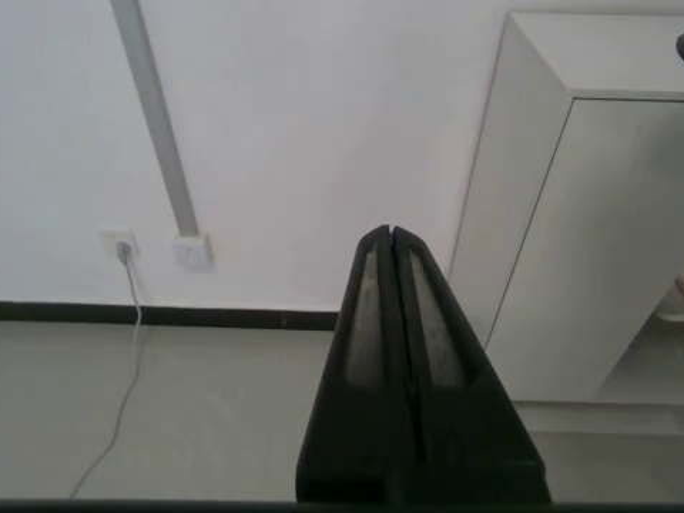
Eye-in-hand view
For this image, determine the depth of the spot at [569, 376]. Approximately 76.0 centimeters.
For this image, determine the depth of the spot at [631, 117]. About 43.9 centimeters from the camera.
In this image, which is closer: the spot at [372, 101] or the spot at [156, 358]? The spot at [372, 101], it seems.
Compute the depth of the spot at [27, 433] in camera coordinates. Its depth is about 90.8 centimeters.
From the camera's point of view, is the spot at [127, 451] or the spot at [250, 67] farther away? It would be the spot at [127, 451].
Straight-line distance, the spot at [372, 101] to the spot at [156, 358]? Just about 70.3 centimeters.
how far is the spot at [127, 451] from the spot at [27, 433] in real life 20.3 centimeters
